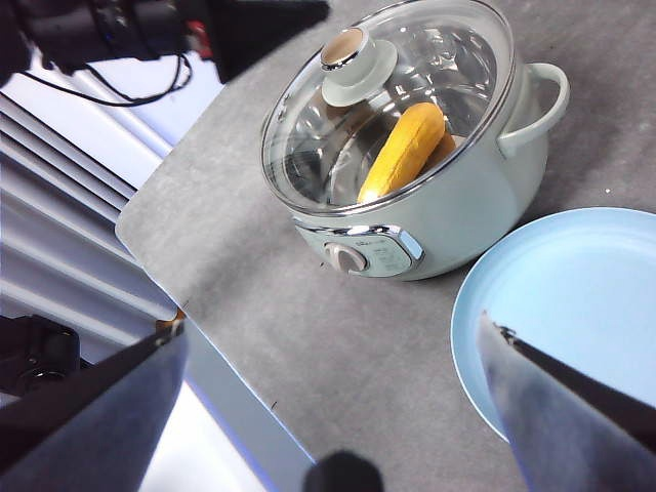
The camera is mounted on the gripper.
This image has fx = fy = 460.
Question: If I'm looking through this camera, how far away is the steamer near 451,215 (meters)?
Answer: 0.361 meters

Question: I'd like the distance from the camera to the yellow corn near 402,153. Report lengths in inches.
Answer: 16.8 inches

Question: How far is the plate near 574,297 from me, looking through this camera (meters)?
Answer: 0.362 meters

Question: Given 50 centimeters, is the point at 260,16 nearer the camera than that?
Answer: yes

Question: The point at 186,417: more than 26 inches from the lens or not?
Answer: no

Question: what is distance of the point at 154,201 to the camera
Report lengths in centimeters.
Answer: 79.1 centimeters

